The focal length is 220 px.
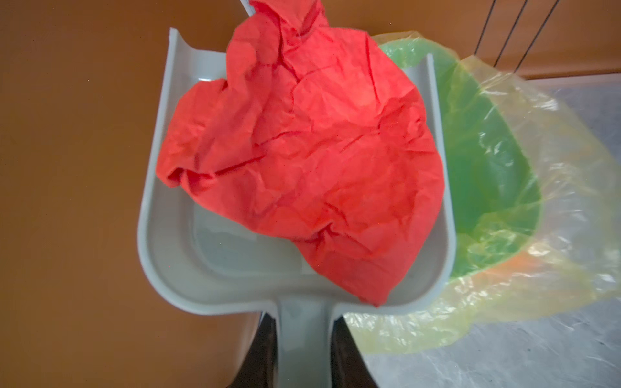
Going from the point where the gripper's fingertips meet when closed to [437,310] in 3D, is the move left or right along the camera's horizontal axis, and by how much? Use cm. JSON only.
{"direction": "right", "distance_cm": 9.0}

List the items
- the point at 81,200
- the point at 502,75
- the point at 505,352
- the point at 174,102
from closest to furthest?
the point at 174,102, the point at 502,75, the point at 81,200, the point at 505,352

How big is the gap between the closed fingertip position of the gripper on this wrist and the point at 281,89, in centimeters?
10.4

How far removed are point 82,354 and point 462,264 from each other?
0.363 metres

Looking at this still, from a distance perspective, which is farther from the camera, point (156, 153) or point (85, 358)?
point (85, 358)

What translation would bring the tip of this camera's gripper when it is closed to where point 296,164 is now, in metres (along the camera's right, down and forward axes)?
(-0.002, -0.062, 0.011)

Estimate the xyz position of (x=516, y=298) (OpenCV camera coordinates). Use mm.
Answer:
(129, 61, 131)

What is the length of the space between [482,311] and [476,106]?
0.142 m

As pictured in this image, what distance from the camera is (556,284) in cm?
12.4

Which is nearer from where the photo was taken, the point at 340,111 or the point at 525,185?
the point at 340,111

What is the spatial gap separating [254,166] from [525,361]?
0.446m

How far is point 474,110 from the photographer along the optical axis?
17.6 centimetres

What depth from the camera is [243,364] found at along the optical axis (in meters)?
0.069

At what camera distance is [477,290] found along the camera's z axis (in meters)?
0.134

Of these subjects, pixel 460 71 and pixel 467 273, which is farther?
pixel 460 71

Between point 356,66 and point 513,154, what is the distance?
13.1cm

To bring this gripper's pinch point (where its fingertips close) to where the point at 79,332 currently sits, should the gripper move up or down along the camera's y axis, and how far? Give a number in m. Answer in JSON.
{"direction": "down", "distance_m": 0.088}

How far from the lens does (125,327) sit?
25.2cm

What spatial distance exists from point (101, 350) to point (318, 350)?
29.8cm

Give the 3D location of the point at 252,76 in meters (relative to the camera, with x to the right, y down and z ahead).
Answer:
(-0.025, -0.051, 0.106)

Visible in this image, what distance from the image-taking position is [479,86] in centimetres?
17.0

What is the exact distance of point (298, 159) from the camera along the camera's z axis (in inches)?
4.21

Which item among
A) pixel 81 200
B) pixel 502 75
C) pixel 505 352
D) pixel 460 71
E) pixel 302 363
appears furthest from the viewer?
pixel 505 352

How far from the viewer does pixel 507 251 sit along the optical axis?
0.135m

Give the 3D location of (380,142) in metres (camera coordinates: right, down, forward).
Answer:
(0.040, -0.023, 0.112)

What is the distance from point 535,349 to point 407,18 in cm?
49.4

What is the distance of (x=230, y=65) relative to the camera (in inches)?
4.14
